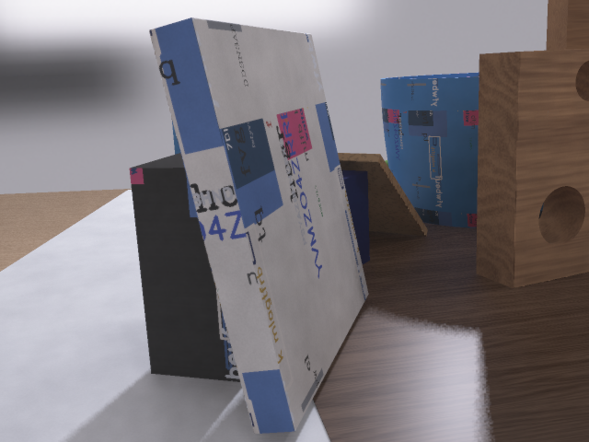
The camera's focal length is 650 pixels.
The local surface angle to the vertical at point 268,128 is 11 degrees.
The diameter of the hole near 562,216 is 0.042 meters.
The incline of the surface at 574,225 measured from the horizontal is 61 degrees.
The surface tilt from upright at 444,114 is 3 degrees.
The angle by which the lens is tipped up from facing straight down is 77 degrees.
